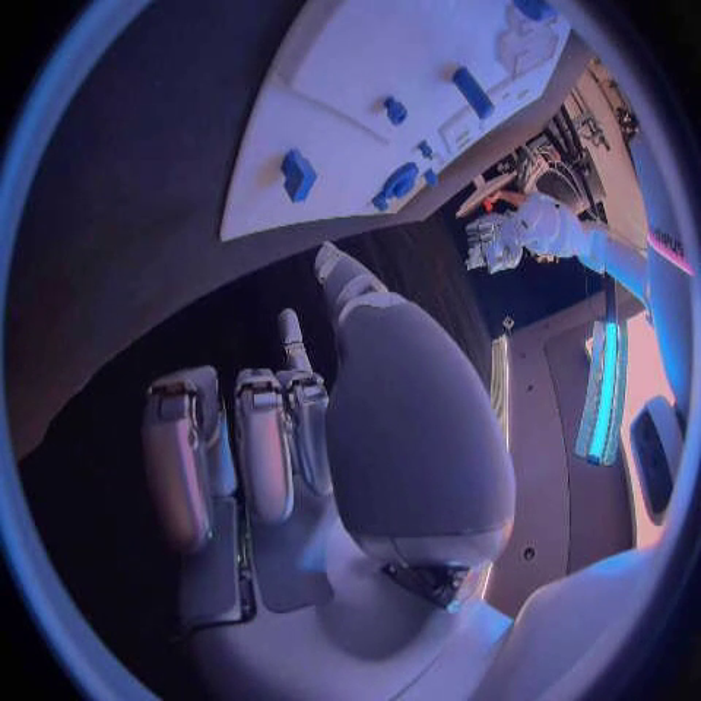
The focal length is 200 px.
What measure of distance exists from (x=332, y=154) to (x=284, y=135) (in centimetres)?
5.4

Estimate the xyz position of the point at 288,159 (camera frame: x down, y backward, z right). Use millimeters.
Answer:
(-104, -106, -39)

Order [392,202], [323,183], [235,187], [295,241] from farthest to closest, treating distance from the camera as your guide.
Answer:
1. [392,202]
2. [295,241]
3. [323,183]
4. [235,187]

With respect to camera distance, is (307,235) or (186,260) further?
(307,235)

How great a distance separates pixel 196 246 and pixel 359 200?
21.6 centimetres

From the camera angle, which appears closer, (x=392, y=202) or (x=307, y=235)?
(x=307, y=235)

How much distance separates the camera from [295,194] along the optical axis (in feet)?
0.374

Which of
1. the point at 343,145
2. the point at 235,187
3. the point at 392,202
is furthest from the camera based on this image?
the point at 392,202

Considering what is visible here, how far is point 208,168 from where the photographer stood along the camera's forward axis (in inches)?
3.14

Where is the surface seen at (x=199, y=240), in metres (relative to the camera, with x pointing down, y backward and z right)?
(-0.069, -0.120, -0.114)

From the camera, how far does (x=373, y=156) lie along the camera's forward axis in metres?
0.167

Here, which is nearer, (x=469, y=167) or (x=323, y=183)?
(x=323, y=183)

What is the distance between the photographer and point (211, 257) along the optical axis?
146 millimetres

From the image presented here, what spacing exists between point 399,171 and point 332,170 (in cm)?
12.8

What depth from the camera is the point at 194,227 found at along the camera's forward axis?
0.349ft

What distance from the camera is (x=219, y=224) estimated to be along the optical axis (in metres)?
0.124

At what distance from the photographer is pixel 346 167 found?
16.0cm

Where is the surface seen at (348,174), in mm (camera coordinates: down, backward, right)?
(-146, -173, 3)

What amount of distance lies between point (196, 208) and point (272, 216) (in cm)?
7.4

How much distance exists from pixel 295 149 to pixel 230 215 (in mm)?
62

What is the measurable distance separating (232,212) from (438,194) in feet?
1.967

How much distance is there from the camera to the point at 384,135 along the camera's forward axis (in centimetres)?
14.0

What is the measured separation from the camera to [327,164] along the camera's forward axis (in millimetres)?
140
